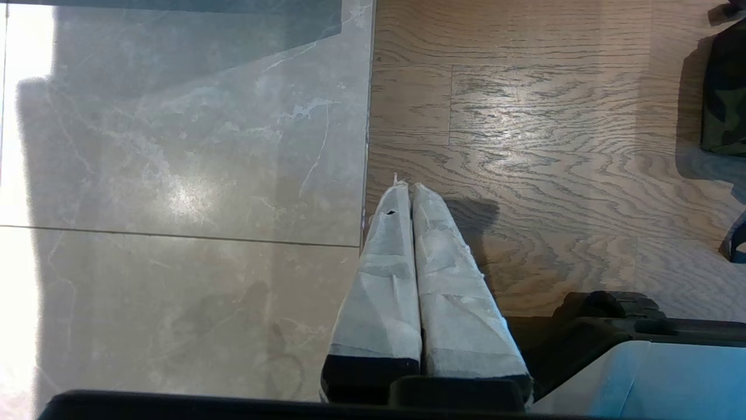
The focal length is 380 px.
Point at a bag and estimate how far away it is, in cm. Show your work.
Location: (725, 93)
Edges: (722, 31), (722, 154)
Apparent size = 154 - 31 = 123 px
Physical size ≈ 19.1 cm
Distance = focal length * physical size / apparent size = 380 * 19.1 / 123 = 59.0 cm
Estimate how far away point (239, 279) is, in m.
0.608
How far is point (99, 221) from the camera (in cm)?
61.7
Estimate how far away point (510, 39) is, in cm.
59.4
